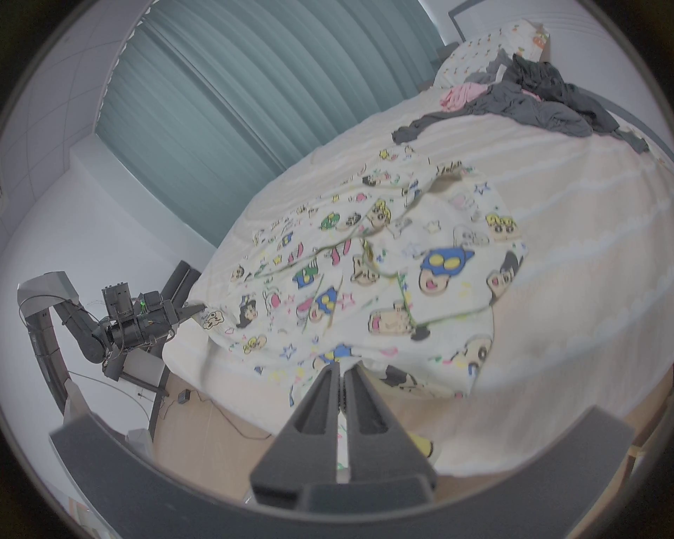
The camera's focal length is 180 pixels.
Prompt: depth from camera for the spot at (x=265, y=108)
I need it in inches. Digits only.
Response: 43.6

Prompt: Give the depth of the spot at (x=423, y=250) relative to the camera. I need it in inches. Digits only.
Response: 7.1

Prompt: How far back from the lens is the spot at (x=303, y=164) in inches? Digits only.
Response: 40.9

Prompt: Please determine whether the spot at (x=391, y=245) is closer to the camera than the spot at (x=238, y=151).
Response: yes

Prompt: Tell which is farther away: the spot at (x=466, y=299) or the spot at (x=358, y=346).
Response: spot at (x=358, y=346)

